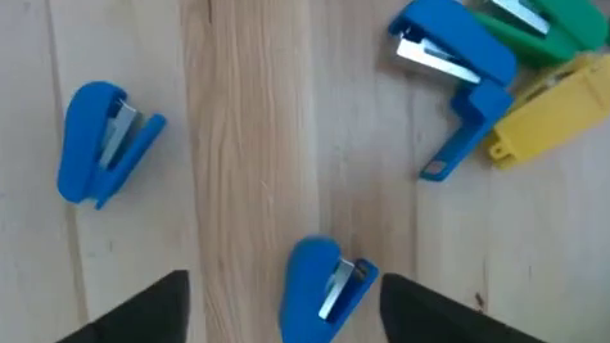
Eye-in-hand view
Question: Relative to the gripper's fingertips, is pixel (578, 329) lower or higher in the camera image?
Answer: Lower.

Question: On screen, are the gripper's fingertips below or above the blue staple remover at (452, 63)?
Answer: Below.

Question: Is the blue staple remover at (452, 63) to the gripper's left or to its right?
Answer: right

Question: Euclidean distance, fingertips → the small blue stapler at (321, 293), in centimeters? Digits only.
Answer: 4

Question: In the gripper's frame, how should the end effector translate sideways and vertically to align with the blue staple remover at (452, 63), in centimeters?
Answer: right by 5, then up by 6

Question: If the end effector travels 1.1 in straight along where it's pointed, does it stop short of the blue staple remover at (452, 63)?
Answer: Yep.

